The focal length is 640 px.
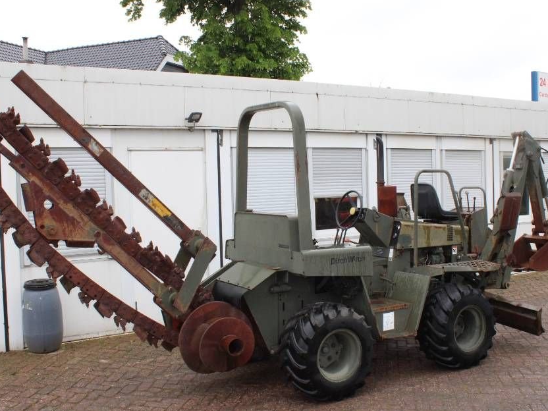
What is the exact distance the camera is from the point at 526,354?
7047mm

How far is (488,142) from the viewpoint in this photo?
12.3 m

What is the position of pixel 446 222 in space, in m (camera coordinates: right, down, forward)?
(2.02, 0.20, 7.47)

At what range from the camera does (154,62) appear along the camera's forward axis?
36529 millimetres

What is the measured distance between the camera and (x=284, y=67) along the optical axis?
21907 mm

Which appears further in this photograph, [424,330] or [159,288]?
[424,330]

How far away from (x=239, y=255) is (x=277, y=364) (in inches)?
53.4

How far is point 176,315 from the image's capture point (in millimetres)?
5472

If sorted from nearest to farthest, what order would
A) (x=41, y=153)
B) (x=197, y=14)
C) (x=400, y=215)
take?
(x=41, y=153) < (x=400, y=215) < (x=197, y=14)

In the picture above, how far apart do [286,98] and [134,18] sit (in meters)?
16.9

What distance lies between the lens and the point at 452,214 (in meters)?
7.48

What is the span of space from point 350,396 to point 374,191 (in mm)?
5421

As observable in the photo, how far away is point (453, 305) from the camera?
6.42 meters

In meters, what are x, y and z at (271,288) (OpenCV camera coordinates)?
(-0.02, 0.75, 5.81)

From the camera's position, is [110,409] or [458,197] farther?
[458,197]

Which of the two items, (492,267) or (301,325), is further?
(492,267)

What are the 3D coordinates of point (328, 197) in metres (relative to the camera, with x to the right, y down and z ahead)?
(0.58, -0.08, 6.70)

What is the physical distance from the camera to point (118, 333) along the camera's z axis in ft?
28.1

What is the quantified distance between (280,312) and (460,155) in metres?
7.25

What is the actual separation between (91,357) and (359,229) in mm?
3455

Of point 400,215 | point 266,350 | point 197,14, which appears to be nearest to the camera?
point 266,350

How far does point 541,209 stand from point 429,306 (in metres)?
2.68

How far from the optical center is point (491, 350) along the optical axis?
7.27 metres
